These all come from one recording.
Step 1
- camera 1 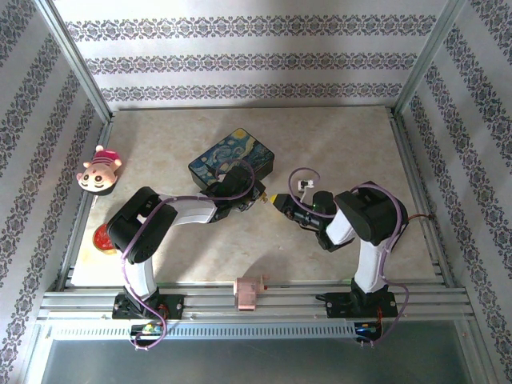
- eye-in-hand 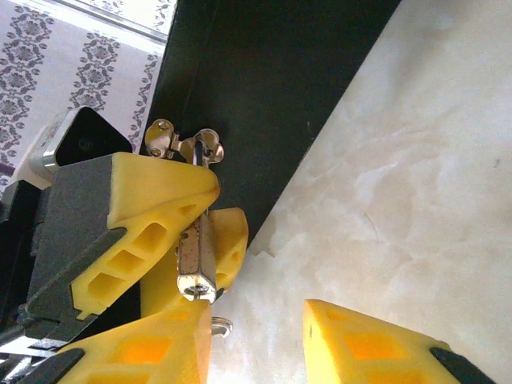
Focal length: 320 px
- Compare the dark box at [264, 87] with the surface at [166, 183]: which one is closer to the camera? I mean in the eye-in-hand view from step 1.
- the surface at [166, 183]
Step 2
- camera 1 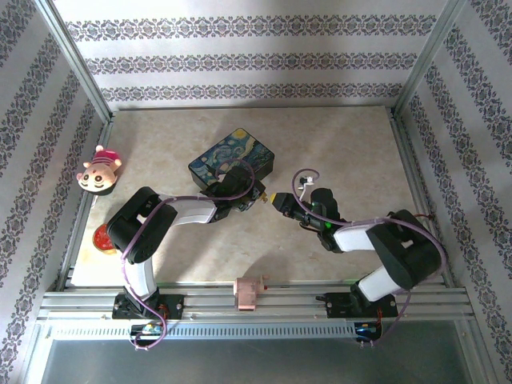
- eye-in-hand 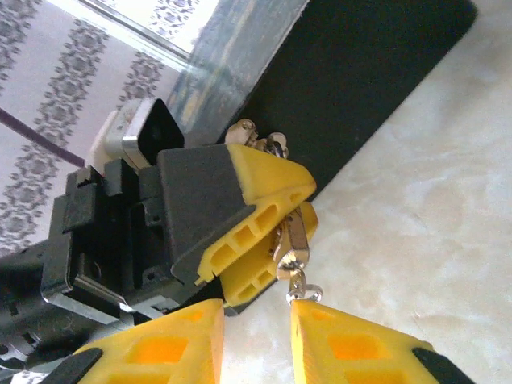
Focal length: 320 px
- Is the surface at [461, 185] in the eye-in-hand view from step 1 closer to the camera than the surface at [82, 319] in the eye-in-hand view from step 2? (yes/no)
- yes
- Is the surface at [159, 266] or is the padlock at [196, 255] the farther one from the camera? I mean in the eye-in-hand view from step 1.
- the surface at [159, 266]
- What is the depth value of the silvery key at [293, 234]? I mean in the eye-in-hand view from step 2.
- about 13.2 centimetres
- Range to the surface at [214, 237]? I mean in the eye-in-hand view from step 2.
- about 11.6 centimetres
